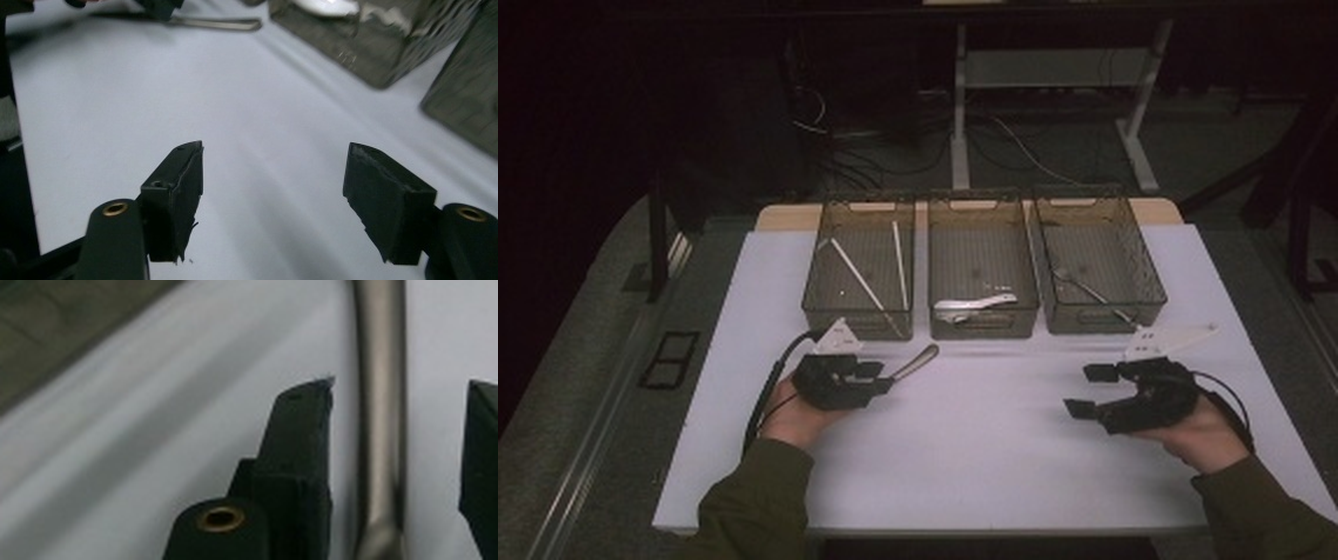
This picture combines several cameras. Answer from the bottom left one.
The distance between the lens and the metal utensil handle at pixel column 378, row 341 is 5.4 in.
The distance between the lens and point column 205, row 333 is 5.8 in.
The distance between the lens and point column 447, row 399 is 5.2 in.
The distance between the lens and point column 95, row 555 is 4.9 in.
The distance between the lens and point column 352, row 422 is 5.2 in.
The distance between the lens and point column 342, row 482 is 4.9 in.
